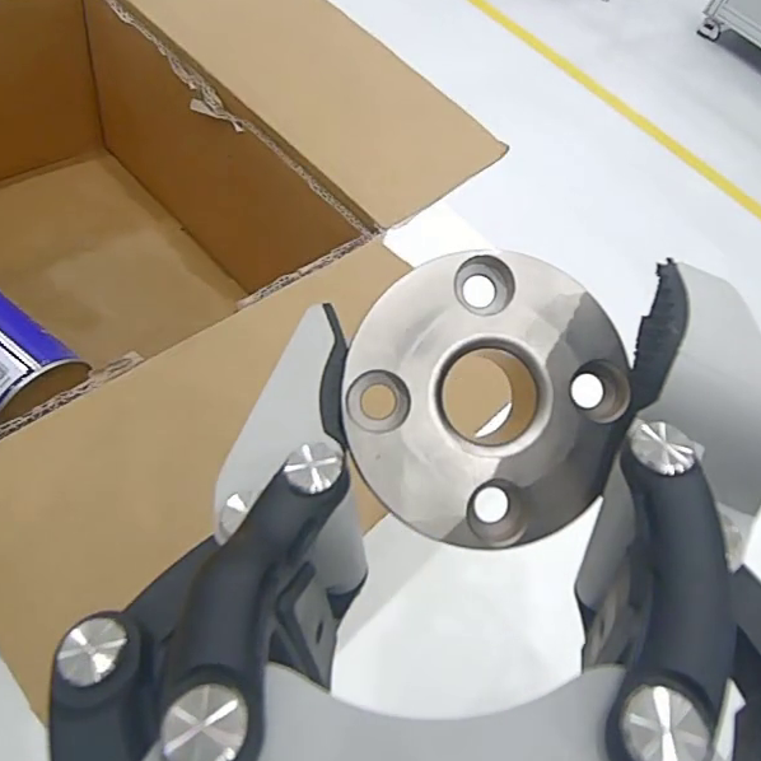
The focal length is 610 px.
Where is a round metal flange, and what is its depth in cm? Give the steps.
Position in the image: (508, 480)
Edges: (486, 253), (486, 547)
Size in pixels = 547 - 253 = 294 px
Actual size ~ 5.3 cm
Depth = focal length * actual size / size in pixels = 610 * 5.3 / 294 = 11.0 cm
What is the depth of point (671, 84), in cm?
253.4
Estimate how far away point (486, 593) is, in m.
0.400
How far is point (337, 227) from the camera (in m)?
0.357
